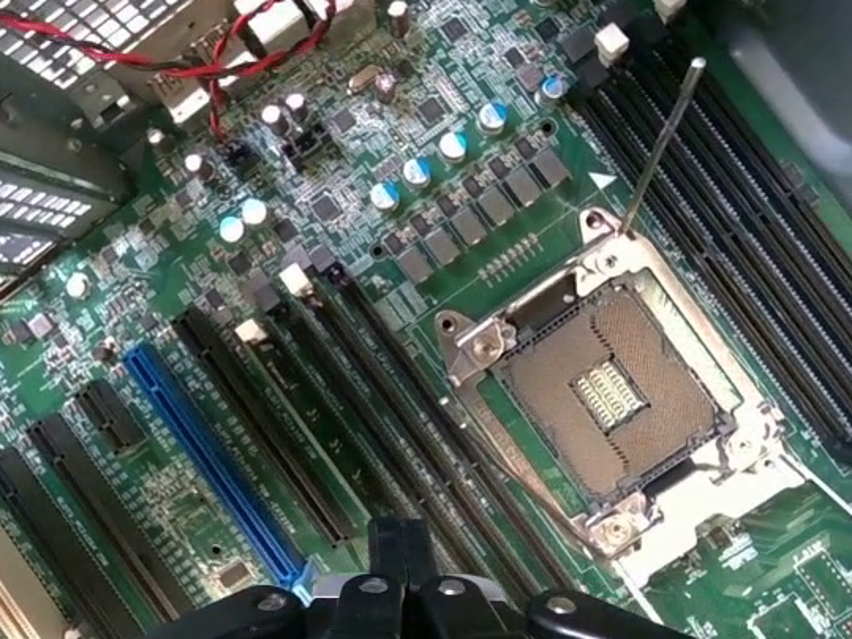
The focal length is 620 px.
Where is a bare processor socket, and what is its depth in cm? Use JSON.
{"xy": [610, 389], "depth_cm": 19.8}
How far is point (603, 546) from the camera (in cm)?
19.5
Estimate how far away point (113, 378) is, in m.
0.212
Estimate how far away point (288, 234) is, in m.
0.206
